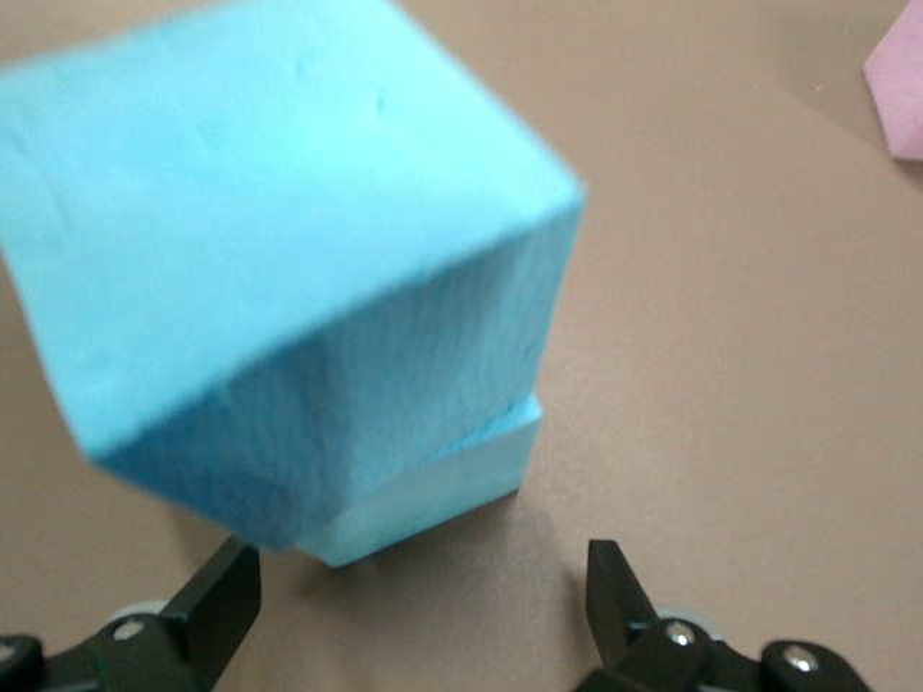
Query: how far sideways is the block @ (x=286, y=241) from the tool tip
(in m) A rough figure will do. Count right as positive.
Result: -0.01
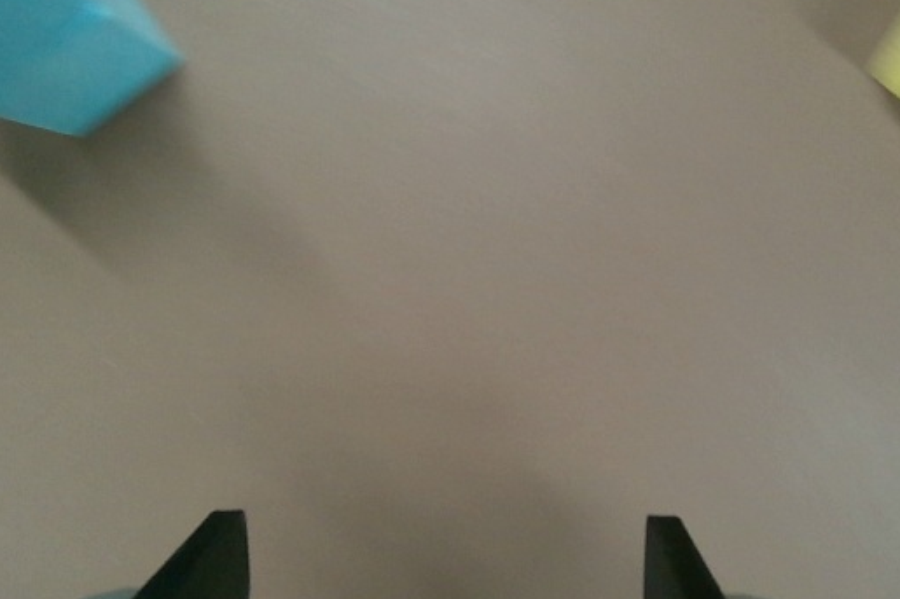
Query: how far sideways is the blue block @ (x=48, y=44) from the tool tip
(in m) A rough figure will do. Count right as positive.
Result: -0.15
